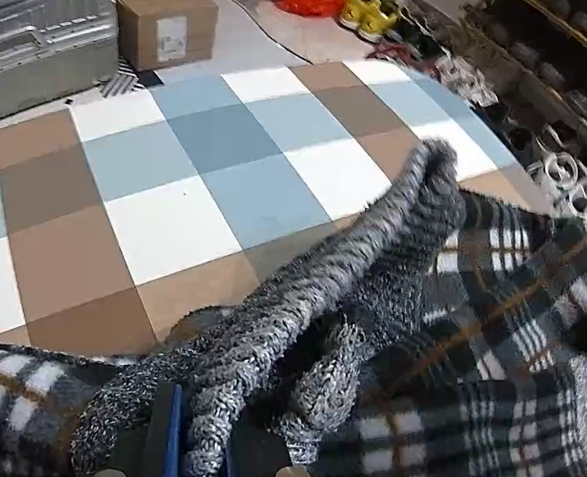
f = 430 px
1. Locate the white label and estimate the distance from the camera (centimeters).
<167, 22>, 99 centimeters
2. Is there a silver ribbed hard-shell suitcase in view?
yes
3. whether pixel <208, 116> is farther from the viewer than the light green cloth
The camera can't see the light green cloth from here.
